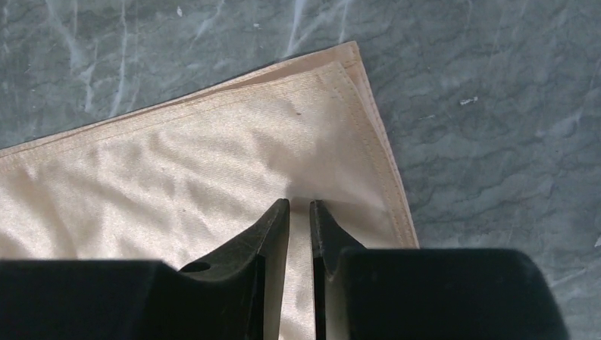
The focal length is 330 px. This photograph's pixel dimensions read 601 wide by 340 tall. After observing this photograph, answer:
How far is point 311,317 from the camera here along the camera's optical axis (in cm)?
17.0

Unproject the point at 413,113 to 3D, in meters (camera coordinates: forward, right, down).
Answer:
(0.136, 0.048, -0.024)

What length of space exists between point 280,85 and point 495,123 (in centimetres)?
9.1

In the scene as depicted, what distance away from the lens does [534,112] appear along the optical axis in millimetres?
128

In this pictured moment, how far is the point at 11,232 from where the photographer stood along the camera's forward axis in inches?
7.49

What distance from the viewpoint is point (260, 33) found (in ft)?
0.456

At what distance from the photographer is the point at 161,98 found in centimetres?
15.4

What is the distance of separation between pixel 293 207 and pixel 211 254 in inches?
2.79

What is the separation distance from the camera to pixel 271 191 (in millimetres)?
155

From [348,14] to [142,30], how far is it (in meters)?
0.092

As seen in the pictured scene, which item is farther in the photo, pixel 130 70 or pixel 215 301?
pixel 130 70

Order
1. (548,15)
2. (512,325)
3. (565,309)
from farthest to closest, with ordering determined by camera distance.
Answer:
(565,309) > (548,15) > (512,325)

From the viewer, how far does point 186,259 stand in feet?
0.568

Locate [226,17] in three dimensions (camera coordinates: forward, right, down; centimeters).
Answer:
(14.0, -3.2, -6.5)

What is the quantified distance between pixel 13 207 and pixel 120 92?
98 mm

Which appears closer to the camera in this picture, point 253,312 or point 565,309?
point 253,312

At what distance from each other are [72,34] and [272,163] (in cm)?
11.0

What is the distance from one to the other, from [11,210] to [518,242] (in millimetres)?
260

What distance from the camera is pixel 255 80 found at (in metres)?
0.144

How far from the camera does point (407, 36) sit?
129 mm

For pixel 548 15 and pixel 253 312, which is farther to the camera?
pixel 548 15

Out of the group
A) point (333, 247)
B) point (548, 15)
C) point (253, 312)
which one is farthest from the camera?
point (548, 15)

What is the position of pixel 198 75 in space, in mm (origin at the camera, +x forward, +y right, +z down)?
(148, -45, -42)
